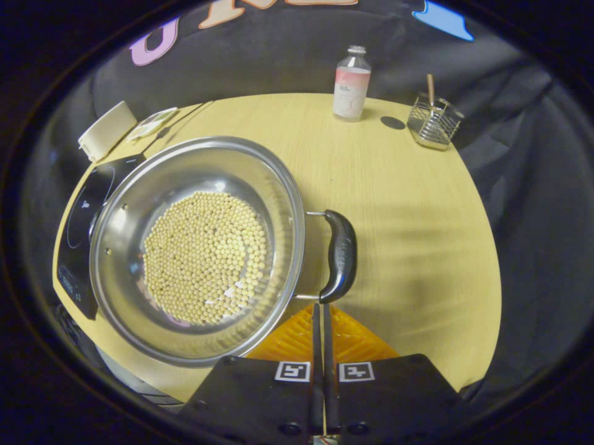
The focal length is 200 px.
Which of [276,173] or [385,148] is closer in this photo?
[276,173]

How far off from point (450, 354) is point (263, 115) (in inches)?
22.75

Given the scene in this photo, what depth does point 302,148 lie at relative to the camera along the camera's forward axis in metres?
0.307

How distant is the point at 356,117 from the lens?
331 mm

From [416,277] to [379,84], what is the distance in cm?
52.0

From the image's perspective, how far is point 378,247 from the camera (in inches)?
8.40

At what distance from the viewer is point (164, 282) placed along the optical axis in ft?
0.673

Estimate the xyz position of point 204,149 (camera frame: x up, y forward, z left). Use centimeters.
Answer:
(10.3, 21.7, 12.0)

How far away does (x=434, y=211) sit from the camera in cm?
23.2

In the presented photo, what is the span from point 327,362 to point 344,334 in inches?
1.08

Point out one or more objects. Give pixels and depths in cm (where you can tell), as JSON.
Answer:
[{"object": "steel pot", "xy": [130, 185]}, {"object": "wire holder", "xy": [434, 120]}, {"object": "bottle", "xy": [351, 83], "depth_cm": 25.6}, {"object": "black induction cooktop", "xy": [80, 210]}]

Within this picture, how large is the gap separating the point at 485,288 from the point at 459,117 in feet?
1.081

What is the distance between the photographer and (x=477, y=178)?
19.82 inches

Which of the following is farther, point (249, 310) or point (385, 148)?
point (385, 148)

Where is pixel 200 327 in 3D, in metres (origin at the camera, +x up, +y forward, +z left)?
(-0.131, 0.176, 0.114)

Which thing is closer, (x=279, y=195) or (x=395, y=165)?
(x=279, y=195)

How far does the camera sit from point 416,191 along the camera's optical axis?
250 mm

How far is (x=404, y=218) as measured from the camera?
23.0 centimetres
